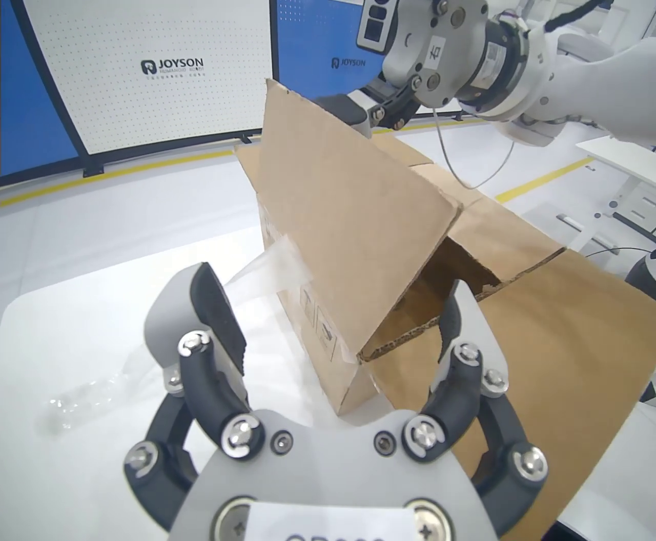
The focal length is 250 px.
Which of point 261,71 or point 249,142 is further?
point 249,142

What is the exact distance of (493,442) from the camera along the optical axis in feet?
0.235

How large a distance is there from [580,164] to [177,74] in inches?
172.77

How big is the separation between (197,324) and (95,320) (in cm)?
38.9

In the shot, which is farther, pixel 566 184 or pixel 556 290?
pixel 566 184

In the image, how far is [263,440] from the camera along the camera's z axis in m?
0.060

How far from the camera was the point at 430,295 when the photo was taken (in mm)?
408

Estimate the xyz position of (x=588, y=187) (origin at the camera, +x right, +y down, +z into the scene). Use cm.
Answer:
(271.1, -89.2, 239.0)

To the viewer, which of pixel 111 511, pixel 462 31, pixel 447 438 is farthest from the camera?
pixel 111 511

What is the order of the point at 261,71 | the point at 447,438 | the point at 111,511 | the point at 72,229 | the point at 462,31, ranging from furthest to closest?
the point at 261,71 → the point at 72,229 → the point at 111,511 → the point at 462,31 → the point at 447,438

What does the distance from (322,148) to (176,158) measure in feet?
7.445

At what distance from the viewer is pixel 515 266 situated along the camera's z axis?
25.5 cm

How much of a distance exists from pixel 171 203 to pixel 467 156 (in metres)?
2.775

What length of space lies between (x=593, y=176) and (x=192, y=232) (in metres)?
4.144

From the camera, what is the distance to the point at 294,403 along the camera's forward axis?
29.3cm

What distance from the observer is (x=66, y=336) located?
1.022 ft

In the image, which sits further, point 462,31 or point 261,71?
point 261,71

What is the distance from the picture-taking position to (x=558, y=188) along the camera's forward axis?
2.270 meters

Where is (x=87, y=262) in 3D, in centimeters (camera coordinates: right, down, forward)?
(-119.7, -4.1, 112.6)

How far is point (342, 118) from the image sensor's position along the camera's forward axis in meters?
0.178

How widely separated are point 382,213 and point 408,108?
112 mm

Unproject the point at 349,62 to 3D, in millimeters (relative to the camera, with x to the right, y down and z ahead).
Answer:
(140, -1911, 2165)

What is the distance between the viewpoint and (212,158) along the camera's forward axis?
193.6 centimetres
